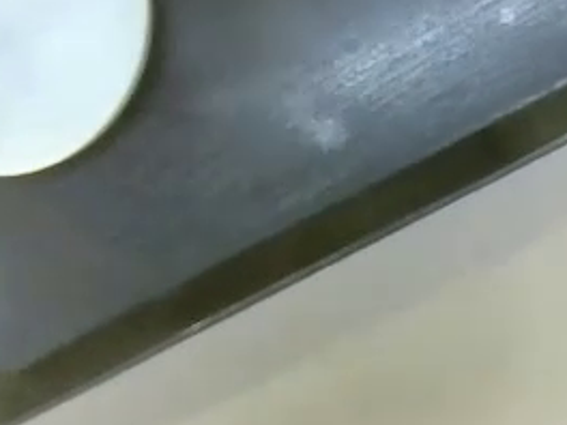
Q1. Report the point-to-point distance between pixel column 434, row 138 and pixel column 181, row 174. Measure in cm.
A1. Approx. 10.9 centimetres.

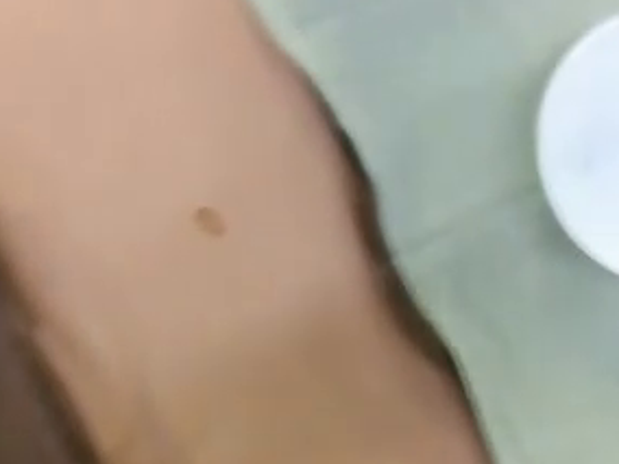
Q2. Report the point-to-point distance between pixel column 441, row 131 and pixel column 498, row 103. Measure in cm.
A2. Approx. 3.1 centimetres.

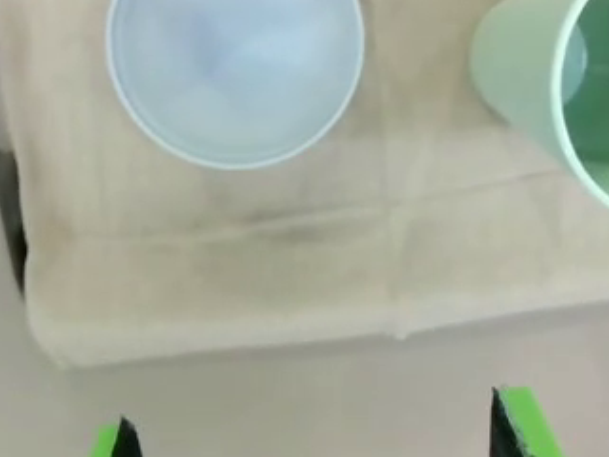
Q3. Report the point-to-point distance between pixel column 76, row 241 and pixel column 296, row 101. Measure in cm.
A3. Approx. 14.5 centimetres.

